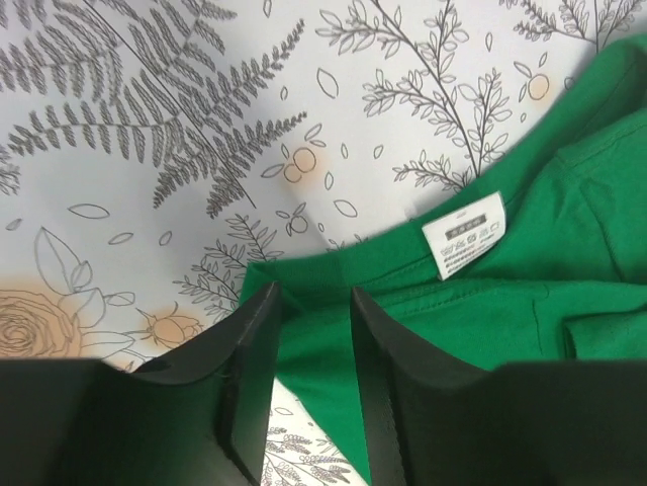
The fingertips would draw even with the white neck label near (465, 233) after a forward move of 0.02 m.
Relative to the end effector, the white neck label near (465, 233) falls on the right.
